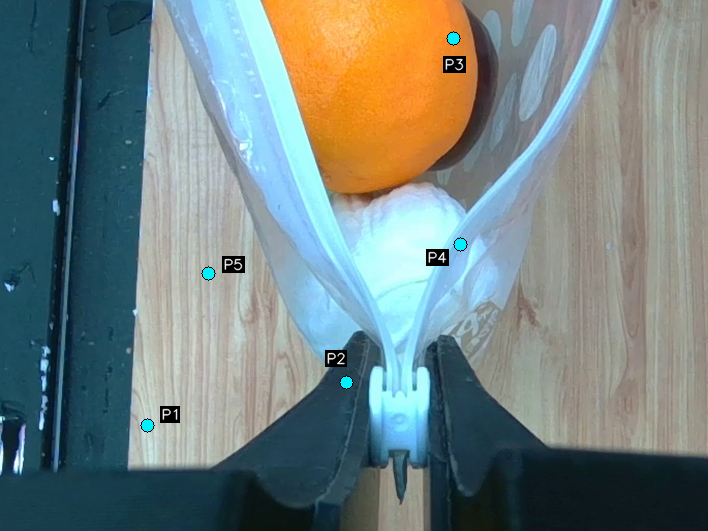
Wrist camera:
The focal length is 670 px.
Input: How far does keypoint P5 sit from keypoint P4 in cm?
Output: Approximately 22.8 cm
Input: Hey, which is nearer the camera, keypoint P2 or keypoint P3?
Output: Keypoint P2
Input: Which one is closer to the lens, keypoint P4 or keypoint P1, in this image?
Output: Keypoint P4
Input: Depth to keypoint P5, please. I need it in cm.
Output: Approximately 34.5 cm
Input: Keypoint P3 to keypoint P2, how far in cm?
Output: Approximately 11.4 cm
